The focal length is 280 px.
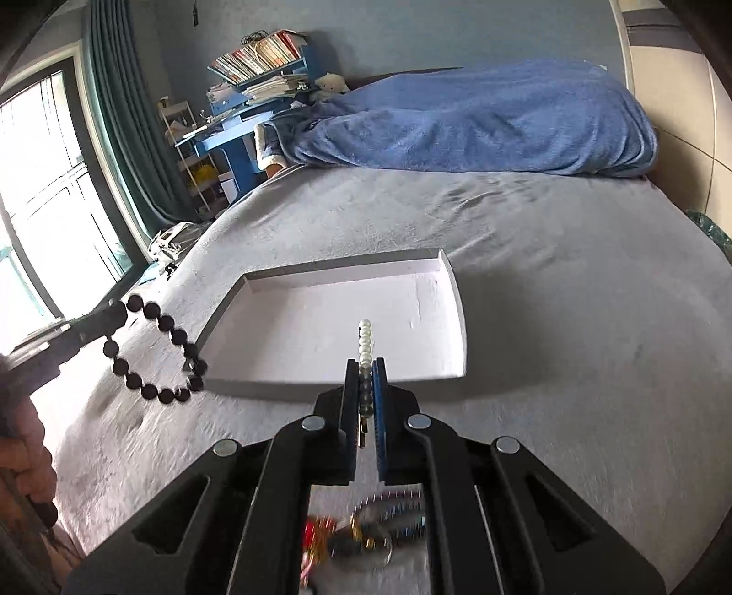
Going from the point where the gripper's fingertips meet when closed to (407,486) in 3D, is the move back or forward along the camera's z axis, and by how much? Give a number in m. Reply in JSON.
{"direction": "forward", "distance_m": 0.047}

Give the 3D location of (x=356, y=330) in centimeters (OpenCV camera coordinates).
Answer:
(-0.7, 3.3, 31.3)

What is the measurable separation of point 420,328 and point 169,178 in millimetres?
2144

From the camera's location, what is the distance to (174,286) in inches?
19.29

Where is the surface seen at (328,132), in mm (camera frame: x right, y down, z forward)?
(-118, -580, 842)

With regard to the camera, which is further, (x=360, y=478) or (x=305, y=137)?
(x=305, y=137)

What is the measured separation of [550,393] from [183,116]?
2489 mm

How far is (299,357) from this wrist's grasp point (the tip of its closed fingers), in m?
0.186

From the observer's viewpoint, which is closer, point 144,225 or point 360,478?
point 360,478

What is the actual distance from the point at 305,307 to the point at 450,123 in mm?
709

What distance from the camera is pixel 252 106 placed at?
3.309 feet

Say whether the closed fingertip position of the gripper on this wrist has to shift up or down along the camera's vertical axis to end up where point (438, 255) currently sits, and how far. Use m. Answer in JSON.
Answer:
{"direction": "up", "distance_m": 0.093}

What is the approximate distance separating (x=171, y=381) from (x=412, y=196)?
571 millimetres

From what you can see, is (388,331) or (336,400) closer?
(336,400)

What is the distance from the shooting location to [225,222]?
2.101ft

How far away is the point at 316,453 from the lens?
0.221 ft

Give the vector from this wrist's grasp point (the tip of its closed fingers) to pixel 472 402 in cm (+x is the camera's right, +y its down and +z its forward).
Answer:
(9.4, 5.1, 9.0)

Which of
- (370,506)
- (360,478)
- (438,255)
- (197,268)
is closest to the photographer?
(370,506)

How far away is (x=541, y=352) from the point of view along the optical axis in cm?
23.6

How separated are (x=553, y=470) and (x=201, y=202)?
2388mm

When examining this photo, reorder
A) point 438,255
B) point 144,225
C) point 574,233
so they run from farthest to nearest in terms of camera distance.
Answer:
point 144,225 → point 574,233 → point 438,255

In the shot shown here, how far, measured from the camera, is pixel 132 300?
149mm

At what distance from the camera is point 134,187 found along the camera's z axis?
1.284 meters

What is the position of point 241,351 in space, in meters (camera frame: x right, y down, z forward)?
(-0.150, 0.063, 0.324)

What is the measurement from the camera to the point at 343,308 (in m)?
0.345

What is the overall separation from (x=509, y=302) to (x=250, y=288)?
1.175ft

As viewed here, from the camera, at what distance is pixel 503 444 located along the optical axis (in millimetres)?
61
